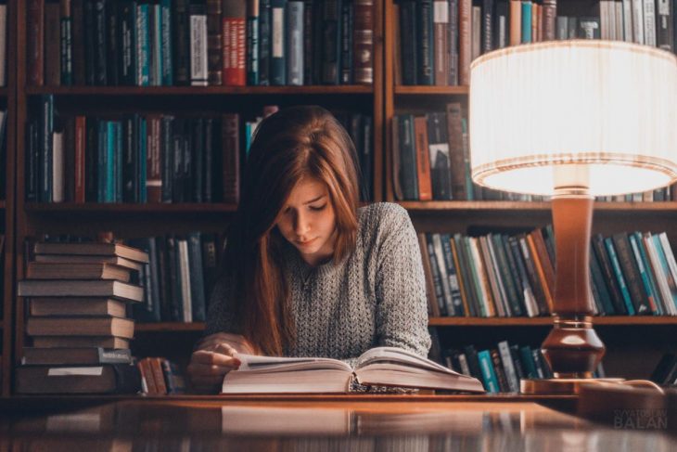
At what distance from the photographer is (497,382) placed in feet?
7.47

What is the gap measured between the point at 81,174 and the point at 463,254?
1.05 meters

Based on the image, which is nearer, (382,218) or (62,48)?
(382,218)

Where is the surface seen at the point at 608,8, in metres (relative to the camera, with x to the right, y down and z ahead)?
(0.74, -0.59, 2.34)

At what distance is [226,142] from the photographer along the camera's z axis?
2346 mm

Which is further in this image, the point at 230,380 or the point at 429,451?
the point at 230,380

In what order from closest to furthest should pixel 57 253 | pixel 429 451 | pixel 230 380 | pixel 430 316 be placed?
pixel 429 451, pixel 230 380, pixel 57 253, pixel 430 316

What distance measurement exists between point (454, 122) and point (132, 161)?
2.90ft

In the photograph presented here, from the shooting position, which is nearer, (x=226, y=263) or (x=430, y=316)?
(x=226, y=263)

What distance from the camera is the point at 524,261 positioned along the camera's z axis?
90.6 inches

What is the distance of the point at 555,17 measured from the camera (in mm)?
2365

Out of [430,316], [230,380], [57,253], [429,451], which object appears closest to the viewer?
[429,451]

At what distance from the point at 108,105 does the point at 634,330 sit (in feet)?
5.54

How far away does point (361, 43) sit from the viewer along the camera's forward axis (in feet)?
7.63

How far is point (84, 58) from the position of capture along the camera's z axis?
2369 millimetres

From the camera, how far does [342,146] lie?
5.91ft

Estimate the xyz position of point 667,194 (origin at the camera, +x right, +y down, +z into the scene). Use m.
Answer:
(0.89, -0.09, 2.33)

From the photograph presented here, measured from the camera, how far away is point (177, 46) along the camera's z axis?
2.35m

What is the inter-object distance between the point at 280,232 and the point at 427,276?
1.84ft

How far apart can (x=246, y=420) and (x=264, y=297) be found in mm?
1082

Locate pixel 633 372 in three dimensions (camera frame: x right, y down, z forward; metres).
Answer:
(0.87, 0.43, 2.54)

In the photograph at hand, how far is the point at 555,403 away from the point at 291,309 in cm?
97

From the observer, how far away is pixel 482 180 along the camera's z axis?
1.68 m
